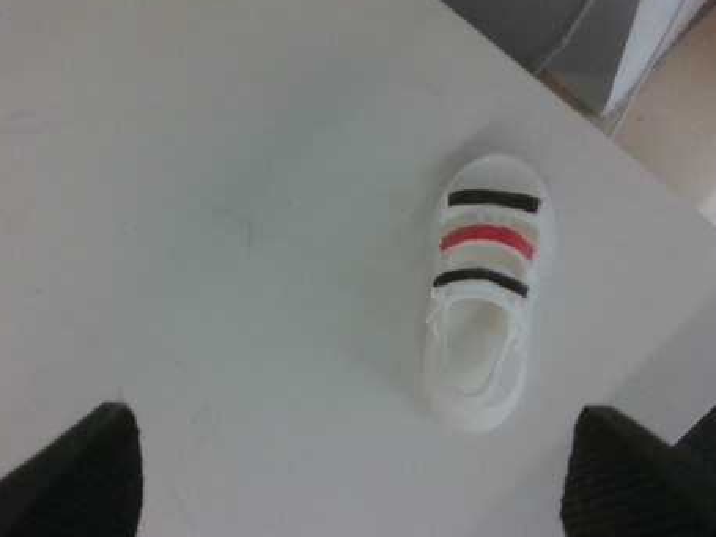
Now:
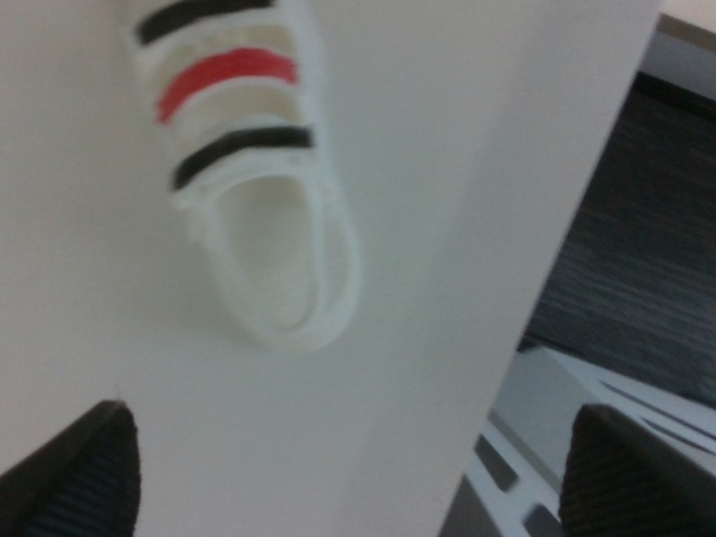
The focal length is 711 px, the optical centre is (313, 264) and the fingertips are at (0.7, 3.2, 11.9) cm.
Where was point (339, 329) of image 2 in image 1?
[491, 425]
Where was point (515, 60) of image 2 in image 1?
[692, 306]
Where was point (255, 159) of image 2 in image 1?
[489, 288]
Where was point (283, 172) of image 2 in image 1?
[501, 304]
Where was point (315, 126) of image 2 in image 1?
[531, 287]
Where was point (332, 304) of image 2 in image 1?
[494, 404]
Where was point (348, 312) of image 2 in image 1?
[503, 415]
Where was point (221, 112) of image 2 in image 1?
[478, 256]
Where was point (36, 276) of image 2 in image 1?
[317, 307]
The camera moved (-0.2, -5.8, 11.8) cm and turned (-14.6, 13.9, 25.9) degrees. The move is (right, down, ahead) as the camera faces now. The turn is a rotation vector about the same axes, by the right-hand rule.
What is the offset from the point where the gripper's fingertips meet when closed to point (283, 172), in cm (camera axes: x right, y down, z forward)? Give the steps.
Same point in image 1: (501, 304)
Lens distortion: small
Corrected for the turn = (501, 304) rotated by (14.6, -13.9, -25.9) degrees = (290, 80)
Shift in y = 80 - 172 = -92 px
Pixels from centre = 80 - 264 = -184 px
Depth = (focal length × move down - pixels from centre × move ahead) / shift = (711 × (-5.8) - (-184) × 11.8) / (-92) = (-4123.8 - (-2171.2)) / (-92) = -1952.6 / (-92) = 21.2 cm
Right of the camera = (x - centre x) × depth / focal length = (283 - 313) × 21.2 / 711 = -0.9 cm
Down from the camera = (y - centre y) × depth / focal length = (172 - 264) × 21.2 / 711 = -2.7 cm
Offset = (right, down, depth) - fingertips = (-0.9, -2.7, 21.2) - (0.7, 3.2, 11.9) = (-1.6, -5.9, 9.3) cm
Is that point where the fingertips would close? no
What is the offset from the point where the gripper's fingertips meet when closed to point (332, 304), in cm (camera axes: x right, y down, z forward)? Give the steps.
Same point in image 1: (494, 404)
Lens distortion: small
Corrected for the turn = (494, 404) rotated by (14.6, -13.9, -25.9) degrees = (323, 173)
Shift in y = 173 - 304 = -131 px
Pixels from centre = 173 - 264 = -91 px
Depth = (focal length × move down - pixels from centre × move ahead) / shift = (711 × (-5.8) - (-91) × 11.8) / (-131) = (-4123.8 - (-1073.8)) / (-131) = -3050 / (-131) = 23.3 cm
Right of the camera = (x - centre x) × depth / focal length = (332 - 313) × 23.3 / 711 = 0.6 cm
Down from the camera = (y - centre y) × depth / focal length = (304 - 264) × 23.3 / 711 = 1.3 cm
Offset = (right, down, depth) - fingertips = (0.6, 1.3, 23.3) - (0.7, 3.2, 11.9) = (-0.1, -1.9, 11.4) cm
Is that point where the fingertips would close? no
